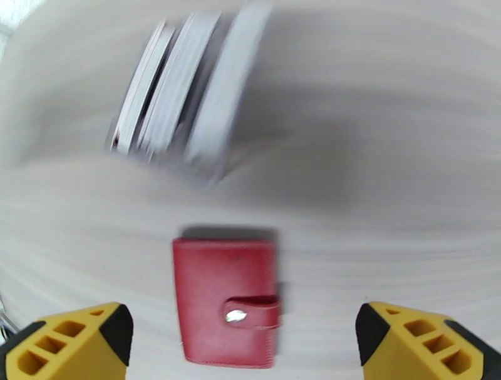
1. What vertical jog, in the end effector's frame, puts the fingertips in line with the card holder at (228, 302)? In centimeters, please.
down: 6.0 centimeters
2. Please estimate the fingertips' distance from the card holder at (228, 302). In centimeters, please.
8.5 centimeters
